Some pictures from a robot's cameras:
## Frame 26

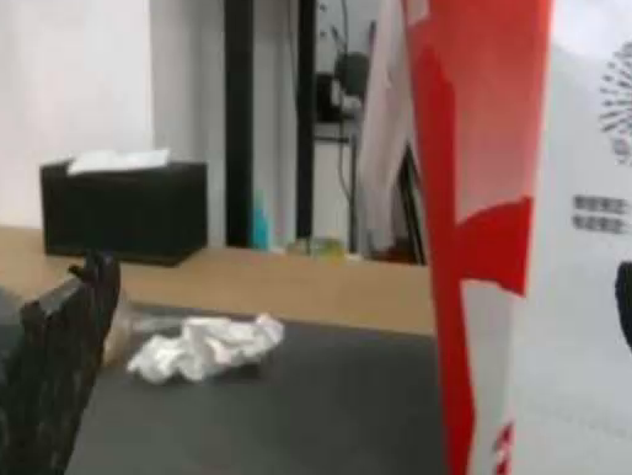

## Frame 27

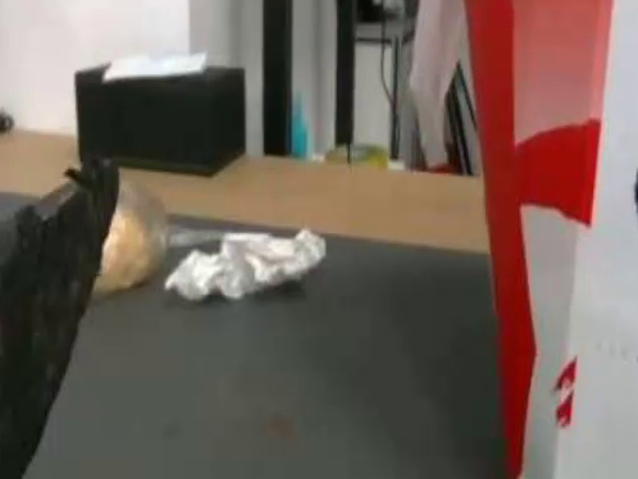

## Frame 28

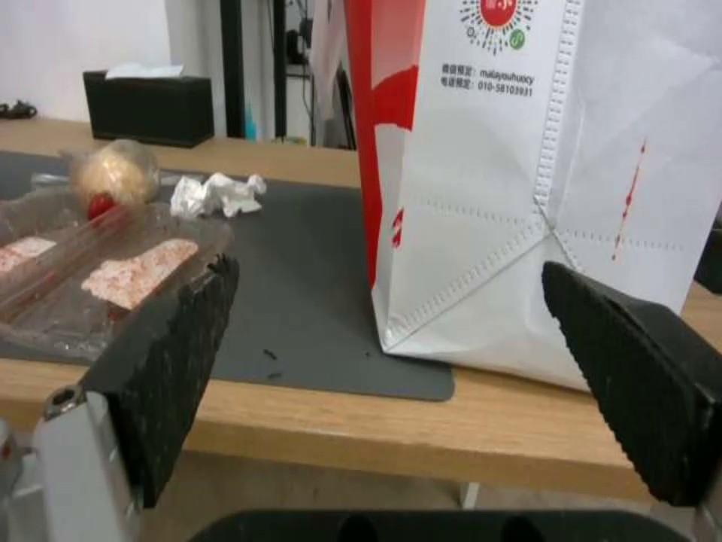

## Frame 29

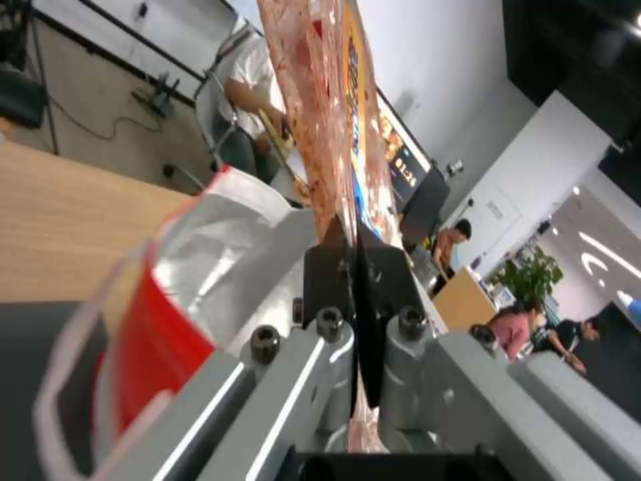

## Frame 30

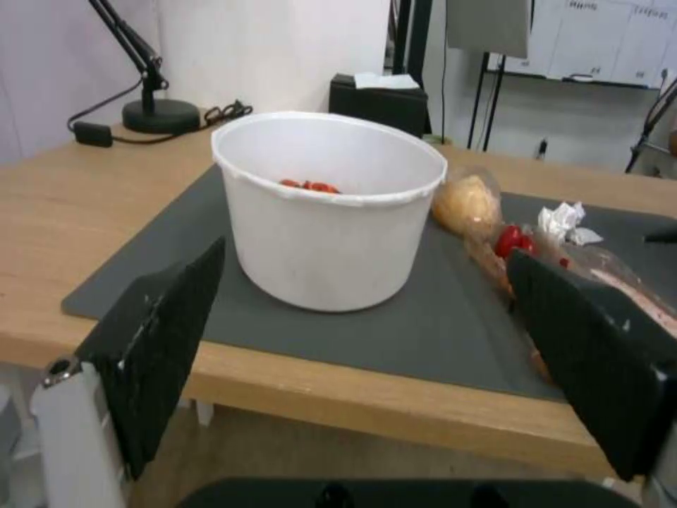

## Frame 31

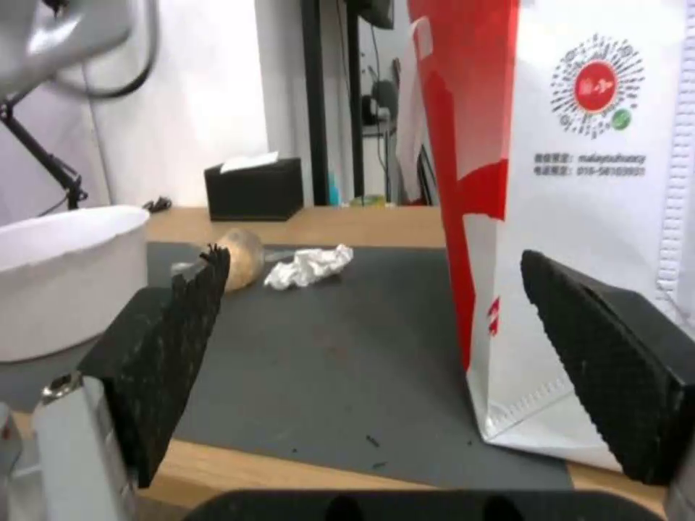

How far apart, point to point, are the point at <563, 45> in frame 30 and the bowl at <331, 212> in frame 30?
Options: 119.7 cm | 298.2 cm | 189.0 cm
298.2 cm
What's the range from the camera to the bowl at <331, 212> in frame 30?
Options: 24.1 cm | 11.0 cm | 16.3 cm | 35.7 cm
24.1 cm
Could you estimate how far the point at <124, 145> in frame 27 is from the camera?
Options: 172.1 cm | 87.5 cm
87.5 cm
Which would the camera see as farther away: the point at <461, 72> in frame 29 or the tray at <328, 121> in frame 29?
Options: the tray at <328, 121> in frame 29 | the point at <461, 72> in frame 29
the point at <461, 72> in frame 29
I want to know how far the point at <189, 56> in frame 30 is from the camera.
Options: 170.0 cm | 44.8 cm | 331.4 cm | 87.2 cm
87.2 cm
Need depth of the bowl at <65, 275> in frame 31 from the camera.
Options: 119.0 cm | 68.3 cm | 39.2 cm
39.2 cm
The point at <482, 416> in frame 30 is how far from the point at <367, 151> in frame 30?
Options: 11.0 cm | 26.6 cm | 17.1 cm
26.6 cm
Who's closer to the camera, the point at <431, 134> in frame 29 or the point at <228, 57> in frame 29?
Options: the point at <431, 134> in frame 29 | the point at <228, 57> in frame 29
the point at <228, 57> in frame 29
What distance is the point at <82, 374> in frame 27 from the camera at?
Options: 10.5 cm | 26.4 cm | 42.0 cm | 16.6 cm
42.0 cm
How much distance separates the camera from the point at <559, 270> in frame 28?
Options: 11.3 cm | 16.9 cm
11.3 cm
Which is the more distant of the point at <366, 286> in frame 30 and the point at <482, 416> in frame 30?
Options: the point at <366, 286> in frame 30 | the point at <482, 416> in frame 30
the point at <366, 286> in frame 30
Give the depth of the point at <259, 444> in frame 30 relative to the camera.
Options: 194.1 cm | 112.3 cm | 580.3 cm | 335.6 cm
112.3 cm
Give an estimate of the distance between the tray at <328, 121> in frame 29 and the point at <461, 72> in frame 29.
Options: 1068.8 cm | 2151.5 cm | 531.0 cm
531.0 cm
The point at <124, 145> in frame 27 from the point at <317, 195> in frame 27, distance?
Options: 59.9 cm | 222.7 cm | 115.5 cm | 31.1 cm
31.1 cm
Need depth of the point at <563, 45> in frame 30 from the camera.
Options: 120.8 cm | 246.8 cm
246.8 cm
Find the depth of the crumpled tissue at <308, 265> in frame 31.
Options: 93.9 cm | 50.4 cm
50.4 cm
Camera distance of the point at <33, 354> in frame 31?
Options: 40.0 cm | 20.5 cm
40.0 cm
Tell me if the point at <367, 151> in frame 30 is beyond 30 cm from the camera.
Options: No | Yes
Yes
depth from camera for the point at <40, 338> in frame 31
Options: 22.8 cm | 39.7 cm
39.7 cm
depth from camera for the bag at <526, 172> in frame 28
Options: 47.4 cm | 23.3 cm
23.3 cm
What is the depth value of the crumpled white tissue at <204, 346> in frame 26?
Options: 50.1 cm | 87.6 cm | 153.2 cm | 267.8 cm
50.1 cm
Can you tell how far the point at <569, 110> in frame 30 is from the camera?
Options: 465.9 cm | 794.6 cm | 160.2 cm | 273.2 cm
273.2 cm
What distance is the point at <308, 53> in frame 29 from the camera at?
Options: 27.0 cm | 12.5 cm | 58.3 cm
12.5 cm
